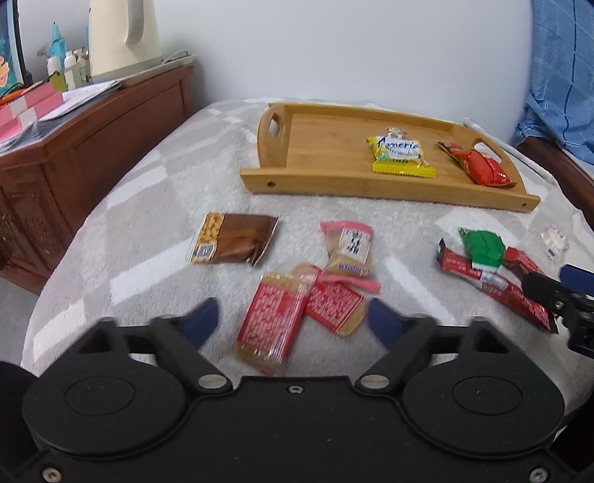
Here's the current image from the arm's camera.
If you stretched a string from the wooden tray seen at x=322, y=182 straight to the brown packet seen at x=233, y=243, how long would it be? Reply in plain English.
I get 10.7 centimeters.

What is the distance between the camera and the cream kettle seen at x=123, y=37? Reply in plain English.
I'd estimate 33.8 centimeters.

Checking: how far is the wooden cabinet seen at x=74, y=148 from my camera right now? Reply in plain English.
28.0 centimeters from the camera.

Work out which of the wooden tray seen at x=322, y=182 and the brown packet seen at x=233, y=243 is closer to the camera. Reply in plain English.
Looks like the brown packet.

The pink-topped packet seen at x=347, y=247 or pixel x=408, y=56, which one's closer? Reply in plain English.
the pink-topped packet seen at x=347, y=247

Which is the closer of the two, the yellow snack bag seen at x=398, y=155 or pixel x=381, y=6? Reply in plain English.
Looks like the yellow snack bag seen at x=398, y=155.

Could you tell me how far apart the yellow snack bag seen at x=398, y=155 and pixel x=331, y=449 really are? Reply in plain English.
About 31.1 centimeters.

